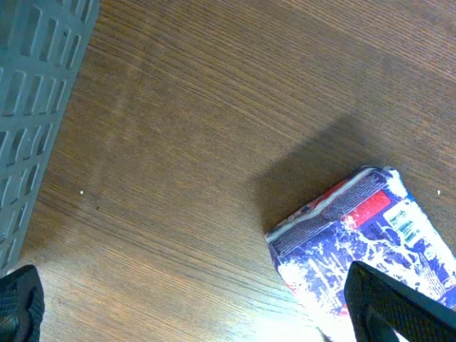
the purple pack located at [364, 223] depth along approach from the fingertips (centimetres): 12.9
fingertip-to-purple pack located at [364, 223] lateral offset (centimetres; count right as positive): 13.3
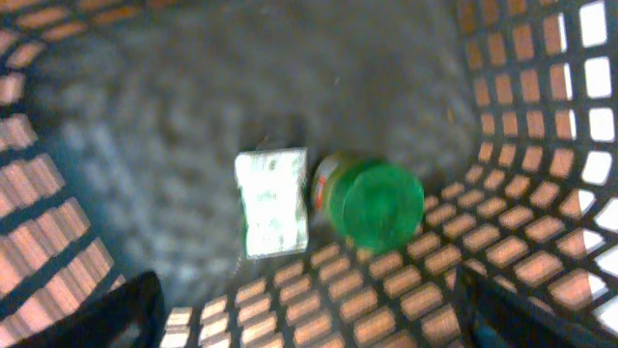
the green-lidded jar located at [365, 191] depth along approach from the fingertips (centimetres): 12.3
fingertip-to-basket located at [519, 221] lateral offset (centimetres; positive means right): 16.2
